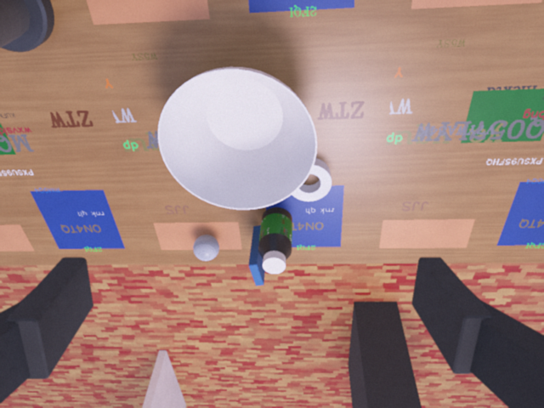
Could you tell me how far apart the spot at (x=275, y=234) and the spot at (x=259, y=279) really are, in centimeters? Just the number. 7
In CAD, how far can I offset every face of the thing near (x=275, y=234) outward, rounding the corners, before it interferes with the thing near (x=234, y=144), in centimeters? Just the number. 6
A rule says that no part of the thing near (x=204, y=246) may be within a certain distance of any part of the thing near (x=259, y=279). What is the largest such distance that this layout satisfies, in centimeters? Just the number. 6
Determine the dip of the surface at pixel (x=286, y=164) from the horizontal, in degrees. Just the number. 61
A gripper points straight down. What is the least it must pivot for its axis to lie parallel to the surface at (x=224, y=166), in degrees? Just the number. 32
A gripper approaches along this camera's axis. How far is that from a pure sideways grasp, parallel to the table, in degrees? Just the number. 52
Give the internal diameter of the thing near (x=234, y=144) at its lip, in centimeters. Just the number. 17
